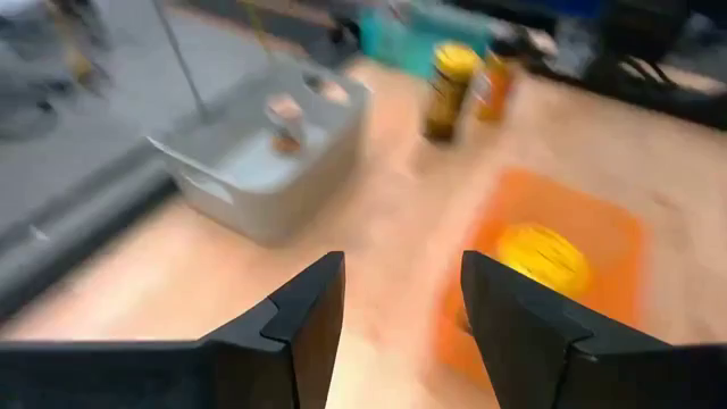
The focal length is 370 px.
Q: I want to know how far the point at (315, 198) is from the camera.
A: Somewhere near 0.375 metres.
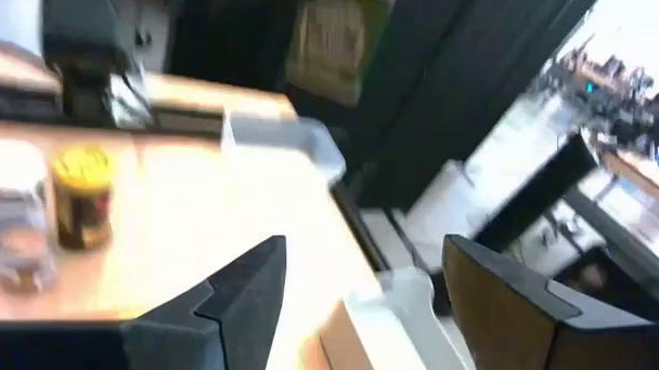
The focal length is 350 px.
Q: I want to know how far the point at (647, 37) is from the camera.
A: Somewhere near 3.003 metres.
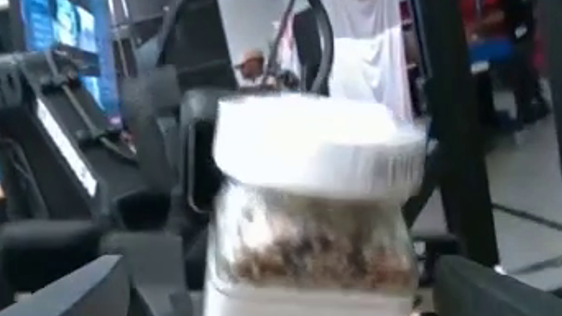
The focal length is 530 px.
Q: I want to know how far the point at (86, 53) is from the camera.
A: Somewhere near 1.201 metres.
